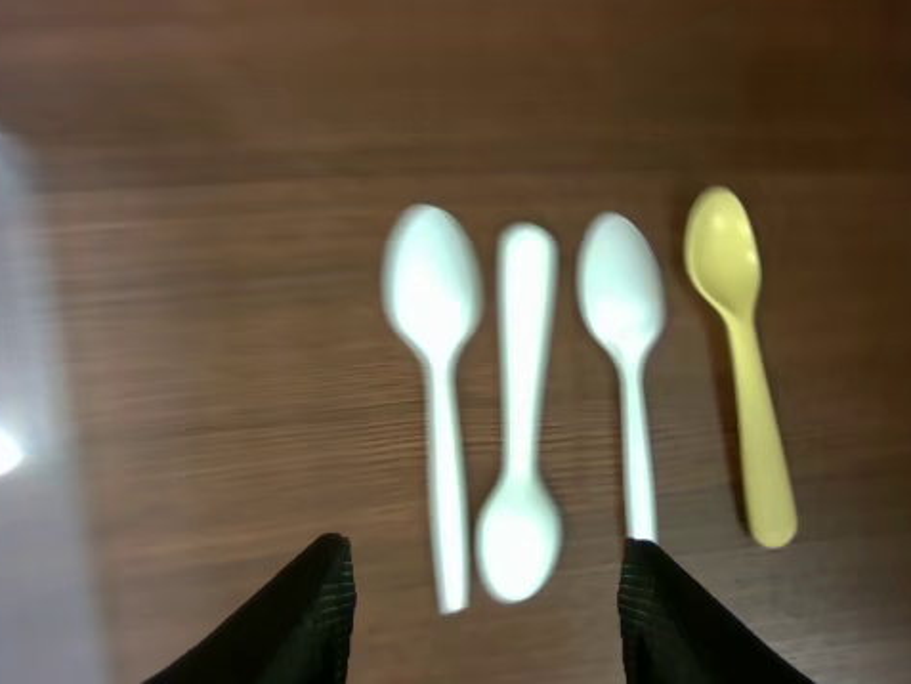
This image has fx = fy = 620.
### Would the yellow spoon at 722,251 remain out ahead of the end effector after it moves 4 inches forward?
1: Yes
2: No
1

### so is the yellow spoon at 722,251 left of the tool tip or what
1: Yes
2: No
2

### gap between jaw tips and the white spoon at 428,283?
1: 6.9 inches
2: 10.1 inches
1

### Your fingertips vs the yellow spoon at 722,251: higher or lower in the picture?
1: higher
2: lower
2

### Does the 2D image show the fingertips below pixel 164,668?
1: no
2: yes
1

